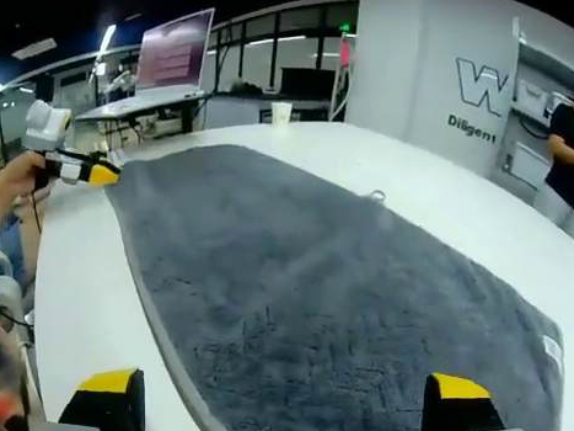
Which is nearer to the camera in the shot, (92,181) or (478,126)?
(92,181)

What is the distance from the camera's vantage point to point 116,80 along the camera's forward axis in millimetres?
2827

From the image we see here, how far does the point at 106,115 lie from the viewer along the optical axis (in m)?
0.45

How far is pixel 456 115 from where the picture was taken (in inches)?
80.49

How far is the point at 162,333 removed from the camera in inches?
6.18

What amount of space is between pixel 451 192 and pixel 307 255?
466 millimetres

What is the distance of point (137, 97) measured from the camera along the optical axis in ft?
2.11

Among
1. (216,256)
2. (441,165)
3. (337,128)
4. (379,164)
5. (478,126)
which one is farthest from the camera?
(478,126)

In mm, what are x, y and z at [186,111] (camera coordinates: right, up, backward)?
(-317, 348, -755)

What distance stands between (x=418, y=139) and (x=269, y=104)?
5.040 ft

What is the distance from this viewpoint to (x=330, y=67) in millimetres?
3365

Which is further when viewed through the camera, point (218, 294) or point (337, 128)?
point (337, 128)

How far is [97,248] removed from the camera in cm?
23.6

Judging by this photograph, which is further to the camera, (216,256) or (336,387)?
(216,256)

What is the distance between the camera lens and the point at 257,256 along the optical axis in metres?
0.24

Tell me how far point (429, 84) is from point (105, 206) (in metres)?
2.83

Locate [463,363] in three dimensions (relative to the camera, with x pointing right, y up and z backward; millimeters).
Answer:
(145, -110, -147)

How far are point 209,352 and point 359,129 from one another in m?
1.11

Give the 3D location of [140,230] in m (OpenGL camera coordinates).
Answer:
(-0.168, -0.013, -0.266)

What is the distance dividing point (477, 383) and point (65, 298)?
0.36 m

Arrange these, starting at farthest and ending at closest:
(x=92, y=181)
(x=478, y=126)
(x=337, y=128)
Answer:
(x=478, y=126)
(x=337, y=128)
(x=92, y=181)

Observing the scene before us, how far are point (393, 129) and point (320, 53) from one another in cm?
192.7

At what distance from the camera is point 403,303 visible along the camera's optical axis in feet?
0.67
